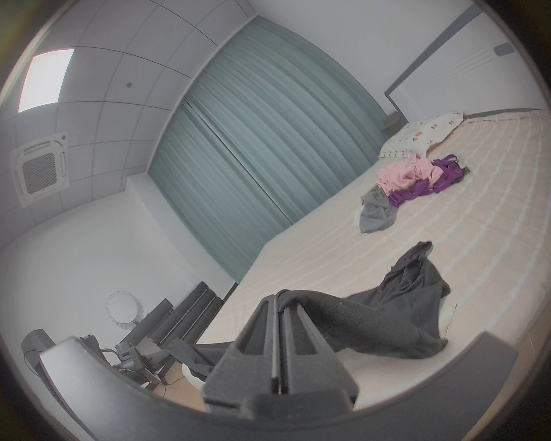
the surface at (218,272) / the surface at (198,275) distance	0.40 m
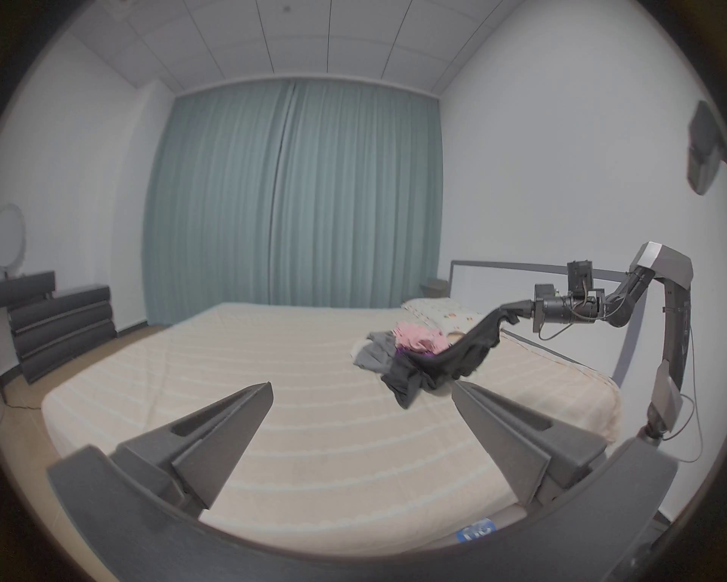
the surface at (476,176) / the surface at (229,368) distance	2.01 m
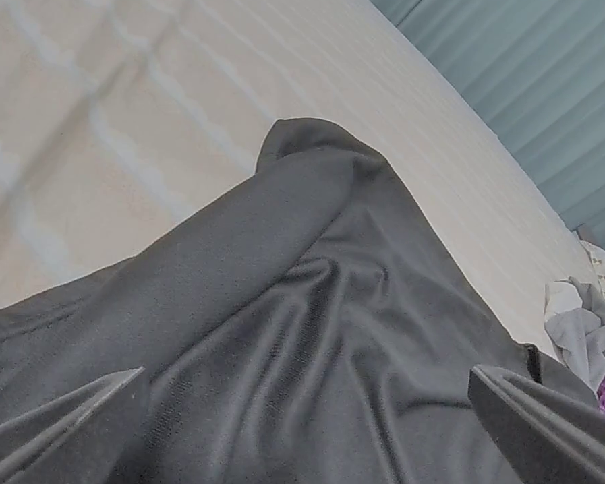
the surface at (536,343) / the surface at (185,263) distance	0.49 m
